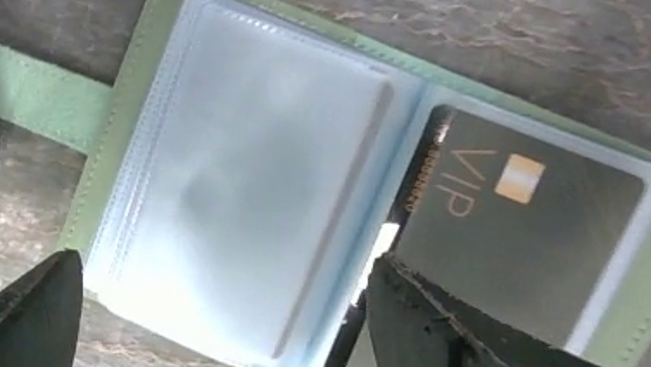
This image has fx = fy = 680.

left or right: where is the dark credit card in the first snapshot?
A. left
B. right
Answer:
B. right
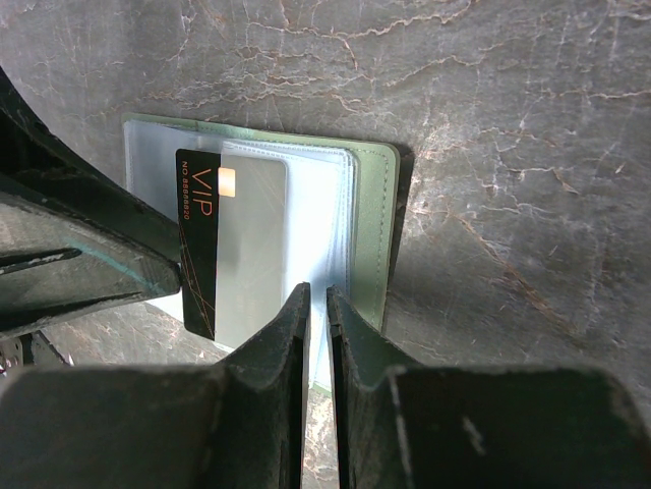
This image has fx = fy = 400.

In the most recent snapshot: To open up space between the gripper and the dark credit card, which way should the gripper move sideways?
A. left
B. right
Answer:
B. right
